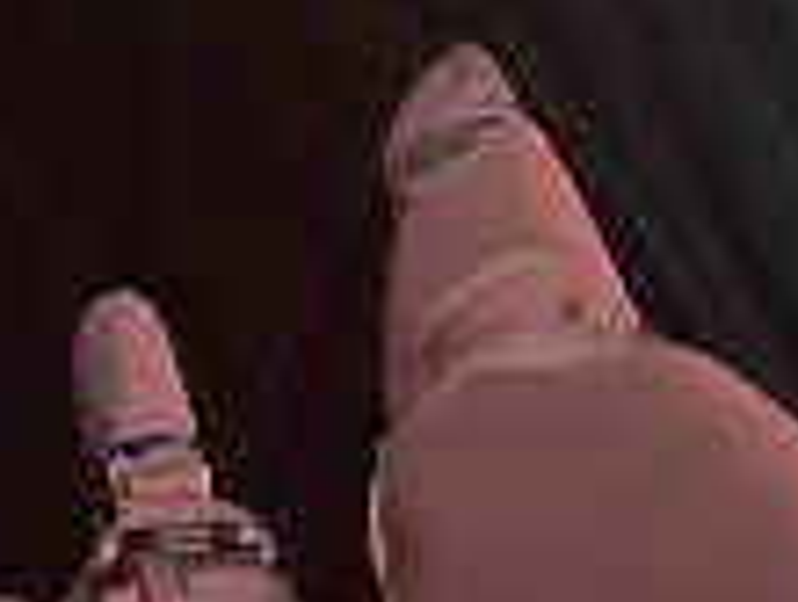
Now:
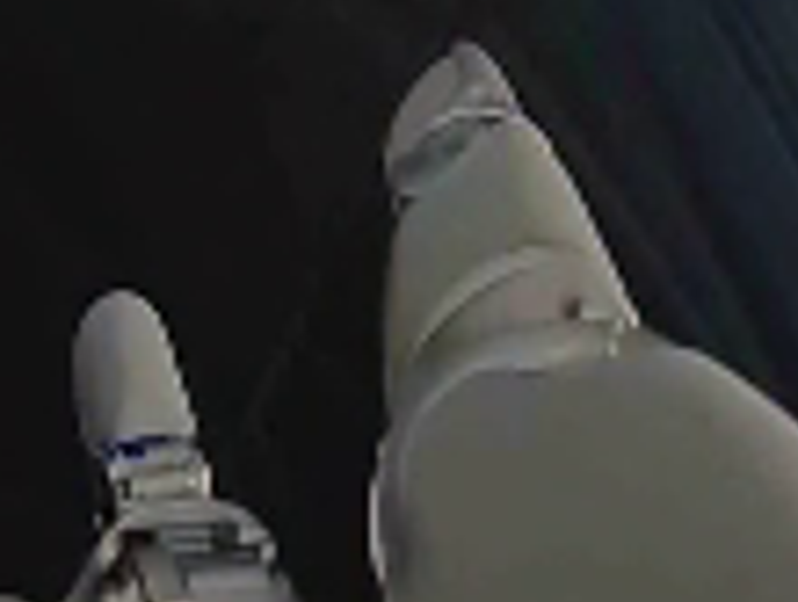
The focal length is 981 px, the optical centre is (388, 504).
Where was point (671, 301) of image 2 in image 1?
[678, 296]
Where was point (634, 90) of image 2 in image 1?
[651, 79]
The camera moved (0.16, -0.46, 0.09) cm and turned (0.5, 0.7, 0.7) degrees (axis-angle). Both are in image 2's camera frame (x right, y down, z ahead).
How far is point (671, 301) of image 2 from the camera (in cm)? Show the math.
Same point in image 1: (678, 296)
Lens distortion: too large to triangulate
Depth ≈ 117.4 cm
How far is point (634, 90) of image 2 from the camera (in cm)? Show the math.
Same point in image 1: (651, 79)
Lens distortion: too large to triangulate
Depth ≈ 125.2 cm
